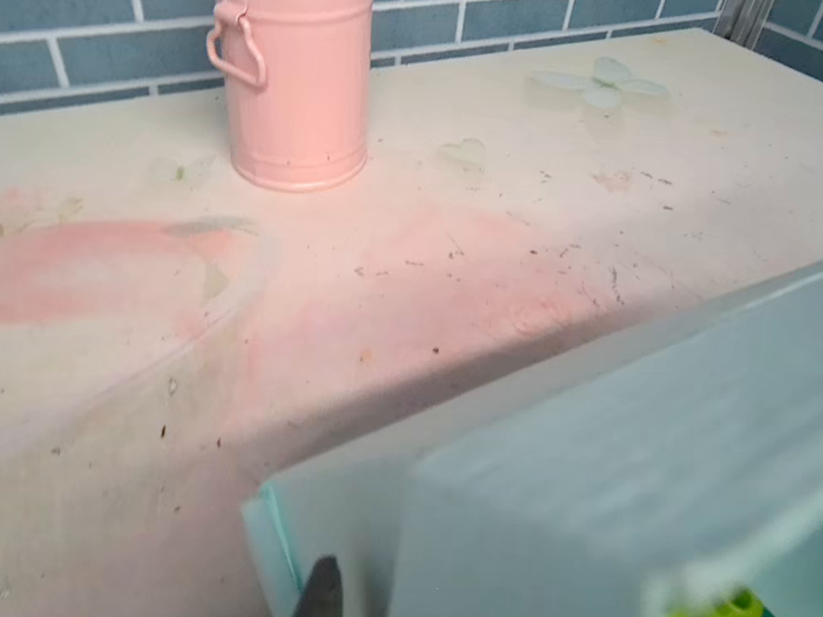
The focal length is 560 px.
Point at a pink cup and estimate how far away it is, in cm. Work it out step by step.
Position in the image: (294, 51)
Endpoints: (223, 72), (368, 79)
Apparent span = √((368 − 223)² + (79 − 72)²) = 145 px
Real span ≈ 8.6 cm
Distance = focal length × real span / apparent span = 560 × 8.6 / 145 = 33.2 cm
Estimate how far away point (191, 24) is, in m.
0.456
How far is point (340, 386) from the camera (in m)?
0.252
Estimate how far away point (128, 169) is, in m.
0.378
